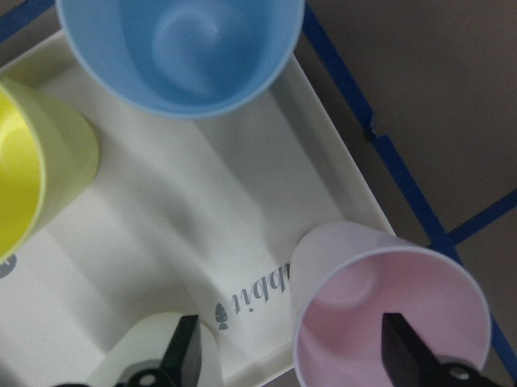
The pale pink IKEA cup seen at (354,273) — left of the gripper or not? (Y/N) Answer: N
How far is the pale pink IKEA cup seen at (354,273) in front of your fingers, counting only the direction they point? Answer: Still 0.066 m.
